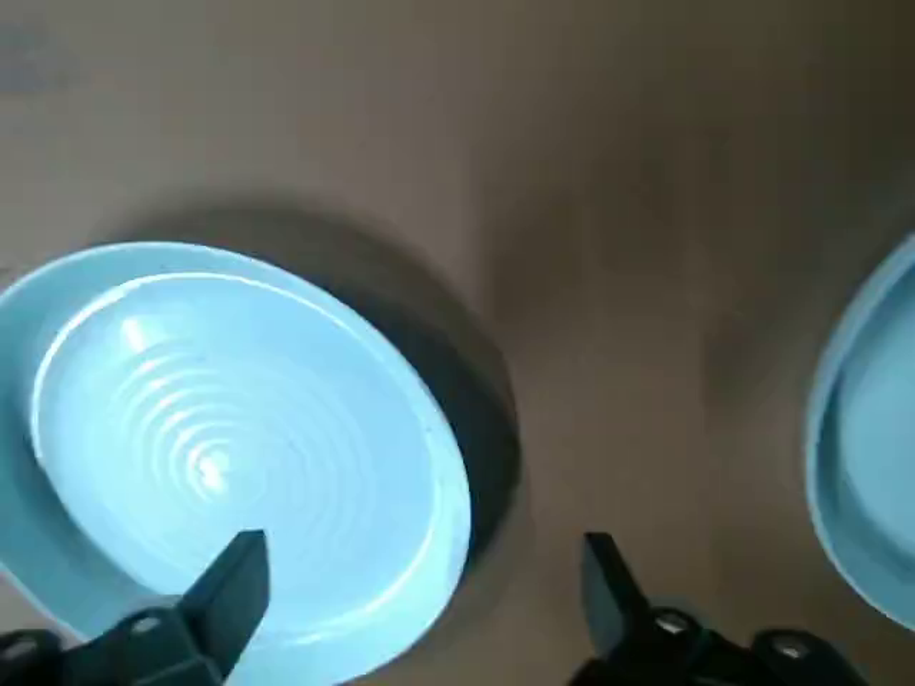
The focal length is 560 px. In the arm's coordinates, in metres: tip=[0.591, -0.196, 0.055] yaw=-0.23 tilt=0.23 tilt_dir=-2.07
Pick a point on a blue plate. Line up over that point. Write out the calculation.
Blue plate: pixel (208, 399)
Where the gripper would land: (442, 461)
Offset right in the picture: about -0.086 m
Offset up in the picture: about 0.020 m
Picture right, in the arm's axes = (cos(yaw), sin(yaw)) = (cos(-0.23), sin(-0.23)) = (0.974, -0.228)
Picture up, in the arm's axes = (-sin(yaw), cos(yaw)) = (0.228, 0.974)
Move = offset right * picture right + offset up * picture up = -0.086 * (0.974, -0.228) + 0.020 * (0.228, 0.974) = (-0.079, 0.039) m
New position = tip + move = (0.591, -0.196) + (-0.079, 0.039) = (0.512, -0.157) m
Distance to move = sqrt((-0.079)^2 + 0.039^2) = 0.088 m
Lined up already (within 0.02 m)? 0.088 >= 0.02, so no
